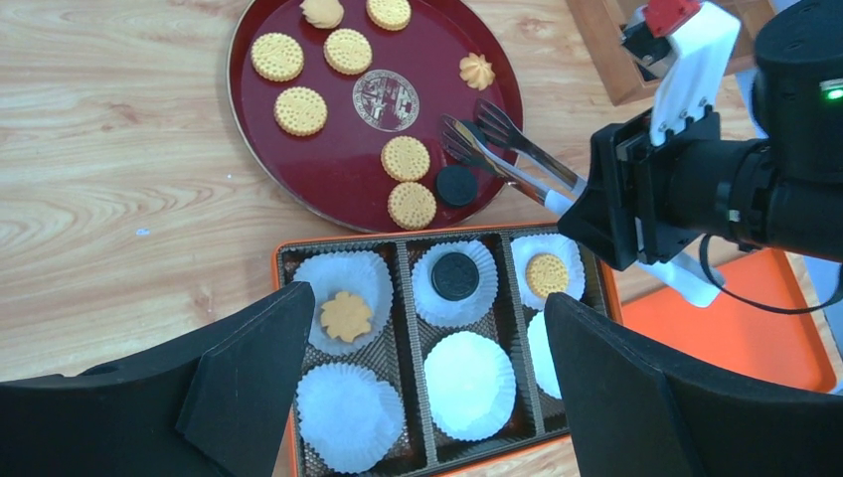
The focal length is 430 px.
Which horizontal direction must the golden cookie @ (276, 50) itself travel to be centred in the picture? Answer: right
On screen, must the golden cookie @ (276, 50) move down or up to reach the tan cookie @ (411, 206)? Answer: down
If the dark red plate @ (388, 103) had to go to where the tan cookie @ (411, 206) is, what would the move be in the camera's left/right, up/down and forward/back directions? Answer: right: 0.025 m; down: 0.109 m; back: 0.027 m
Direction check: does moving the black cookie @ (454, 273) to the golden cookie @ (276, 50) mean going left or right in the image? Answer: left
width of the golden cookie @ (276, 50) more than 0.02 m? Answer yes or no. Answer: yes
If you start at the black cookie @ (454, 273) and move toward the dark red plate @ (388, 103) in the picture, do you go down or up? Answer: up
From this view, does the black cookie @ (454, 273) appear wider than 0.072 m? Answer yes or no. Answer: no
